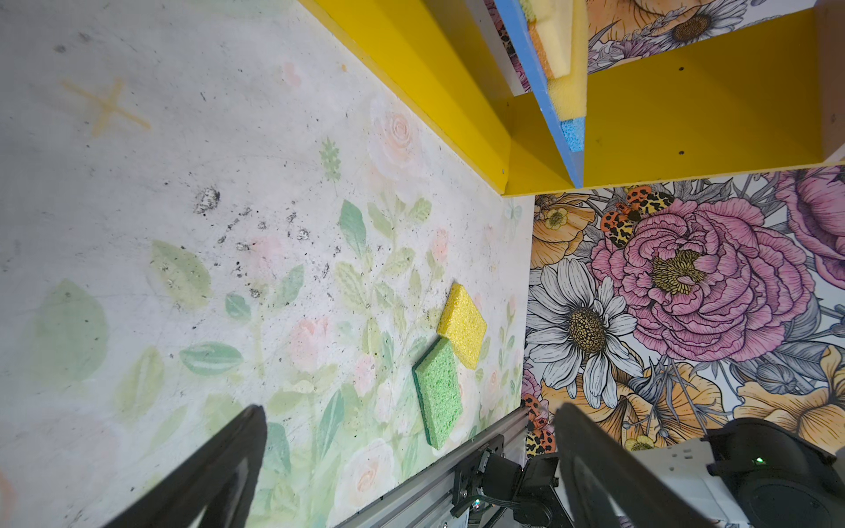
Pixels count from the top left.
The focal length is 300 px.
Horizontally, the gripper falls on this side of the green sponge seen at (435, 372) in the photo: left
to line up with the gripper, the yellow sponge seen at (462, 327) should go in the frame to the left.
